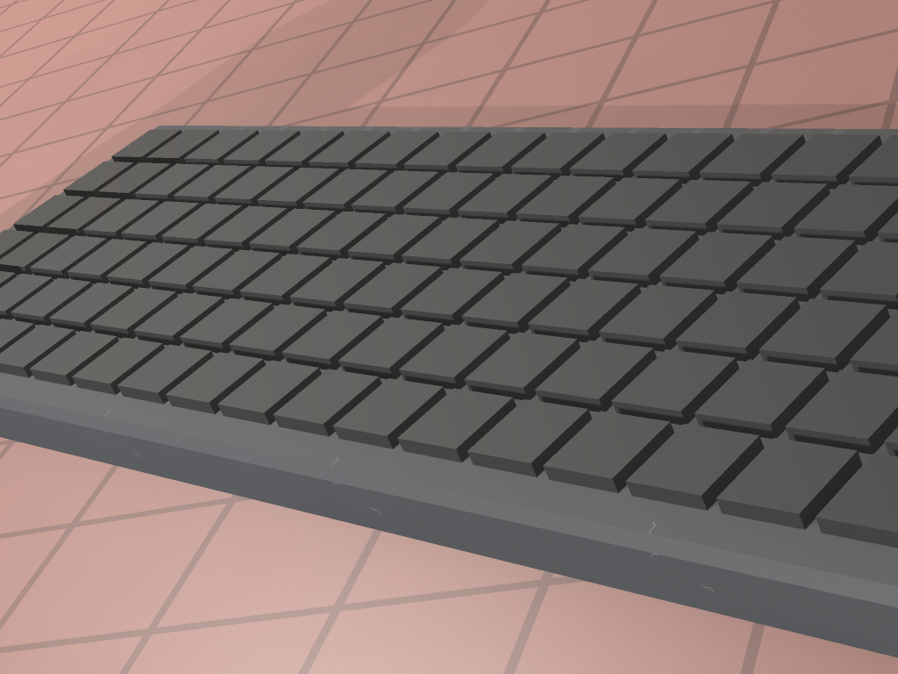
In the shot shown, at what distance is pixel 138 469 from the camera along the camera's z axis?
42.1 cm

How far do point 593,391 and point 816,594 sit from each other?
7.4cm

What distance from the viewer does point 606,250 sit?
393 millimetres

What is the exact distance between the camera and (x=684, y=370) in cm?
33.7

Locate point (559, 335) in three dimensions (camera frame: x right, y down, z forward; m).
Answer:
(0.021, 0.000, 0.371)

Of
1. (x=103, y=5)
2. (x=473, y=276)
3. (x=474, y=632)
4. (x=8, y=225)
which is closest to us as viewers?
(x=474, y=632)

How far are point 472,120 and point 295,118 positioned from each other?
0.268ft

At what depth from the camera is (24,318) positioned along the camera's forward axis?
1.604 ft

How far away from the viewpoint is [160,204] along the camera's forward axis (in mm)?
523

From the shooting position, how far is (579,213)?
41.4 cm

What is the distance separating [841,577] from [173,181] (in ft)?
0.977

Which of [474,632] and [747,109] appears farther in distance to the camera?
[747,109]

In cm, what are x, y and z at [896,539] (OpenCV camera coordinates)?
(6.4, 2.9, 27.6)

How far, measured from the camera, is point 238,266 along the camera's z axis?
1.508ft

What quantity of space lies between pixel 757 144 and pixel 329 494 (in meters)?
0.119

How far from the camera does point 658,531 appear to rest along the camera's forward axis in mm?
304

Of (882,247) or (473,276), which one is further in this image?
(473,276)

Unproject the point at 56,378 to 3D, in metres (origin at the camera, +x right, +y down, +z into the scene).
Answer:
(-0.090, 0.010, 0.447)

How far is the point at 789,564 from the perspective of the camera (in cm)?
28.3

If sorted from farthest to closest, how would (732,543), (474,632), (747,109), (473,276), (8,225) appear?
1. (8,225)
2. (747,109)
3. (473,276)
4. (474,632)
5. (732,543)

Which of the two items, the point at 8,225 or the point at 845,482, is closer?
the point at 845,482

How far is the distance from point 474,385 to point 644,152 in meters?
0.088

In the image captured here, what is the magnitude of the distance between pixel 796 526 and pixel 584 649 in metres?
0.042
